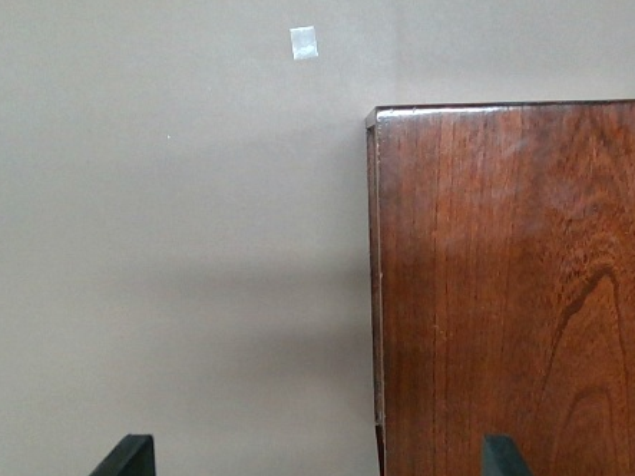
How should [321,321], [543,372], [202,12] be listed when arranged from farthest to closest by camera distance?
1. [321,321]
2. [202,12]
3. [543,372]

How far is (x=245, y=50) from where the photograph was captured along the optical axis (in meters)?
0.560

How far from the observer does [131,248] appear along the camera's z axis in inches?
23.50

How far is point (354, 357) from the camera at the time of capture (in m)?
0.607

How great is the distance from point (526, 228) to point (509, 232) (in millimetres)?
12

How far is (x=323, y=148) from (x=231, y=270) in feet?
0.527

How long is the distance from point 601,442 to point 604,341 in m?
0.078

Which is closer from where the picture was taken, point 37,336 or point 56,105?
point 56,105

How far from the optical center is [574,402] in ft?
1.268

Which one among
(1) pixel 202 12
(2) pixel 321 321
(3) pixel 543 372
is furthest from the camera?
(2) pixel 321 321

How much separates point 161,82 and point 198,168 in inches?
3.62

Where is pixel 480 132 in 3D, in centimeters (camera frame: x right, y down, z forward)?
(10.7, -6.9, 35.7)

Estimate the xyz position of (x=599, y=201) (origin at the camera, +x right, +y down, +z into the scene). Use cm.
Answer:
(19.0, -2.5, 36.1)

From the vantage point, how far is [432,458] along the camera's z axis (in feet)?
1.304

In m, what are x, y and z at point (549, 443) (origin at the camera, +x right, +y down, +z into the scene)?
(0.170, 0.151, 0.393)

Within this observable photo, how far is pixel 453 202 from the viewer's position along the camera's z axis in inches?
14.38

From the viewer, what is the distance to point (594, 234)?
0.365 m

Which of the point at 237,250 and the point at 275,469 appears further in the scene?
the point at 275,469

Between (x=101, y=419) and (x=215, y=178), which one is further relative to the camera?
(x=101, y=419)

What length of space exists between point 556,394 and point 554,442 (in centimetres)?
3.7

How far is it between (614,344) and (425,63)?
1.063ft

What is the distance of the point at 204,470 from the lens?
635 millimetres

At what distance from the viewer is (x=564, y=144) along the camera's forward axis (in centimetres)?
35.6
